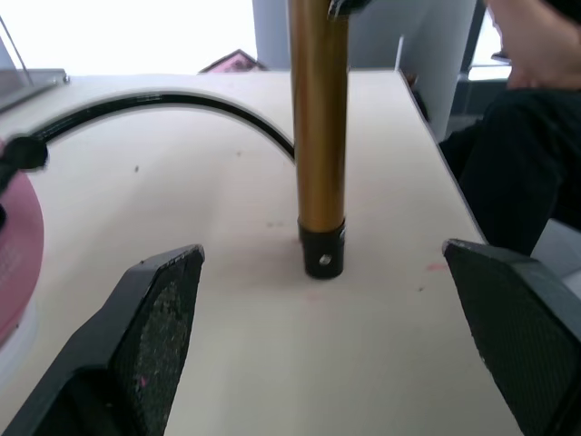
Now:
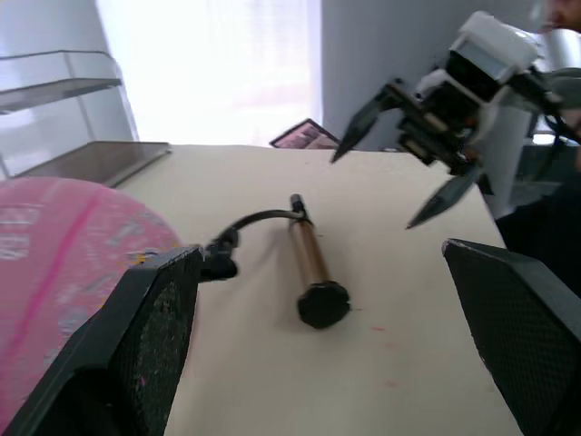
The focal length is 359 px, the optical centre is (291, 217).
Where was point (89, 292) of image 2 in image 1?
out of view
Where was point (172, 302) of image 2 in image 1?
on the gripper
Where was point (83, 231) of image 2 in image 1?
out of view
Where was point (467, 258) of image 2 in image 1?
on the gripper
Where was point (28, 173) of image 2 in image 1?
out of view
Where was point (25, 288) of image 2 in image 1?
out of view
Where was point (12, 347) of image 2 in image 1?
out of view
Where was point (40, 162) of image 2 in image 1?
out of view
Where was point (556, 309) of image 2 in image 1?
on the gripper
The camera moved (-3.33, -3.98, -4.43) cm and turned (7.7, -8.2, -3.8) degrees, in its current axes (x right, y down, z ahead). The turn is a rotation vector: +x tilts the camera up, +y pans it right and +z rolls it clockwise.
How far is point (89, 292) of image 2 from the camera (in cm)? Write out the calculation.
Same point in image 1: out of view, so can't triangulate
Depth by eye ~ 15.7 cm
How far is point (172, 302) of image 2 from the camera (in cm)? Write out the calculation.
Same point in image 1: it moves with the camera, so can't triangulate
Depth by eye ~ 7.7 cm
